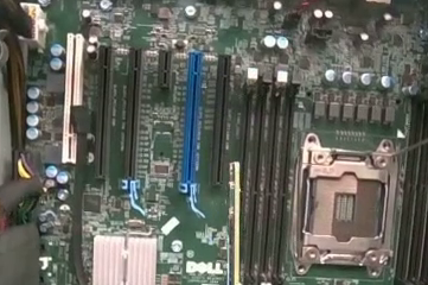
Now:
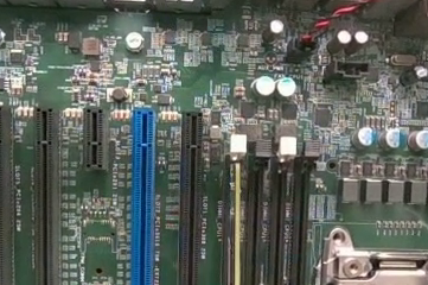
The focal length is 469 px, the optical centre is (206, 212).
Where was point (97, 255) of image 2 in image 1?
[161, 144]
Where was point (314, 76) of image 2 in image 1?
[300, 38]
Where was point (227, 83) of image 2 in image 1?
[246, 40]
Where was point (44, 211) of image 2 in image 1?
[132, 113]
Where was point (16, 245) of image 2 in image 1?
[111, 135]
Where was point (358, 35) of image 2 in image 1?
[327, 12]
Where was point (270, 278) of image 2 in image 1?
[268, 163]
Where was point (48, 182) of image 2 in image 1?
[135, 94]
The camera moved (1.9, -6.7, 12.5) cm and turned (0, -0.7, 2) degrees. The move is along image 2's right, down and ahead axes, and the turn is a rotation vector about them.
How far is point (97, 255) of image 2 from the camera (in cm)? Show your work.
In image 1: (161, 144)
Lens distortion: small
With the camera's turn undone = (161, 144) rotated by (0, 0.7, -2) degrees = (164, 146)
Parallax in y = 146 - 255 = -109 px
Pixels from centre = 146 - 212 = -66 px
Depth = (focal length × move down - pixels from centre × move ahead) / parallax = (469 × (-6.7) - (-66) × 12.5) / (-109) = (-3142.3 - (-825)) / (-109) = -2317.3 / (-109) = 21.3 cm
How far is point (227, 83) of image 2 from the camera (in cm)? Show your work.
In image 1: (246, 40)
Lens distortion: small
With the camera's turn undone = (246, 40) rotated by (0, 0.7, -2) degrees = (246, 38)
Parallax in y = 38 - 83 = -45 px
Pixels from centre = 38 - 212 = -174 px
Depth = (focal length × move down - pixels from centre × move ahead) / parallax = (469 × (-6.7) - (-174) × 12.5) / (-45) = (-3142.3 - (-2175)) / (-45) = -967.3 / (-45) = 21.5 cm
